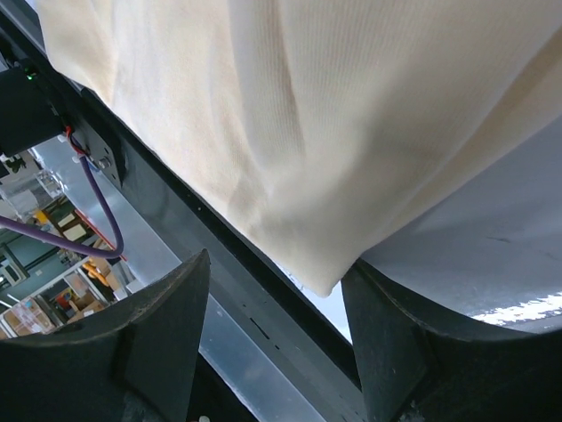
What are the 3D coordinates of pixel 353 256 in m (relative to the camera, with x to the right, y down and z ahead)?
(0.024, 0.015, 0.117)

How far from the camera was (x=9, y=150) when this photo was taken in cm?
28.6

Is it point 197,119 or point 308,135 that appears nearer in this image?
point 308,135

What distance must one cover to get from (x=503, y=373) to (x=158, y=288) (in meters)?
0.087

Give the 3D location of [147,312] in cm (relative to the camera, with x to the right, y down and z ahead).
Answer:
(-3.3, 2.5, 8.6)

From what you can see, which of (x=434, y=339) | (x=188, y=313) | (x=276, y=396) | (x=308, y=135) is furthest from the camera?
(x=276, y=396)

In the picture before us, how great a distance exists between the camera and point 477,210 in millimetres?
93

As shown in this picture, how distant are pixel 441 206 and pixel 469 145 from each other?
29mm

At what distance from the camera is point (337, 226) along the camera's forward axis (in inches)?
4.34

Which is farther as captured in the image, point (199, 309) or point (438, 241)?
point (199, 309)

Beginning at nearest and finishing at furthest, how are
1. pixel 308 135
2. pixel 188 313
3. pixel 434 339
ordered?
pixel 434 339 → pixel 308 135 → pixel 188 313

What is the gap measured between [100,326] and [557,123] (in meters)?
0.105

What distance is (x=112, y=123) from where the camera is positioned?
270 millimetres

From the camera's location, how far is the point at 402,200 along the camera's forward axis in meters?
0.090

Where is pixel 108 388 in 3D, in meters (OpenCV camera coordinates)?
(-0.032, 0.033, 0.063)

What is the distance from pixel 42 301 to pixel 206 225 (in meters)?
3.383

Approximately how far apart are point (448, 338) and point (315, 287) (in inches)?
3.27

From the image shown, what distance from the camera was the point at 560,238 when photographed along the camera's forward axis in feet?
0.269

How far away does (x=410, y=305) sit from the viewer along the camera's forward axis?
0.291 feet

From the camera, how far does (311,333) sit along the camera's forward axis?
0.232 meters

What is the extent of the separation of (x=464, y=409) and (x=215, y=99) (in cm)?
10.1

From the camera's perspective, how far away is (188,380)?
4.50 inches

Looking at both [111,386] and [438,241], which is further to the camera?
[438,241]
